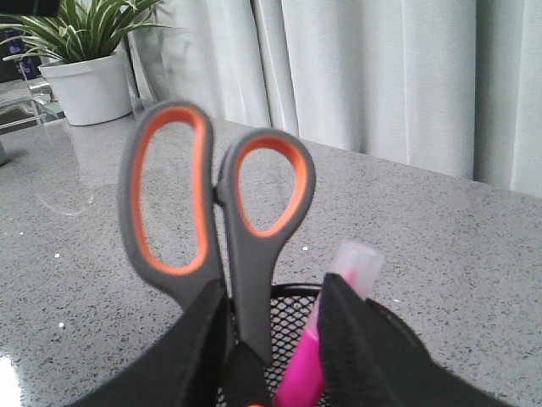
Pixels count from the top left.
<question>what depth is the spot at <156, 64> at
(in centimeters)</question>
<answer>89 cm</answer>
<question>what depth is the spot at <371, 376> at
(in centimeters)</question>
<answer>7 cm</answer>
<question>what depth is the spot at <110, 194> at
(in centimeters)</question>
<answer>52 cm</answer>
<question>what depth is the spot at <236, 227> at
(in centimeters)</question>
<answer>16 cm</answer>
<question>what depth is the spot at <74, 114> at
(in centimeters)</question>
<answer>87 cm</answer>
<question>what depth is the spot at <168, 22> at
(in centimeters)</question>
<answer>78 cm</answer>
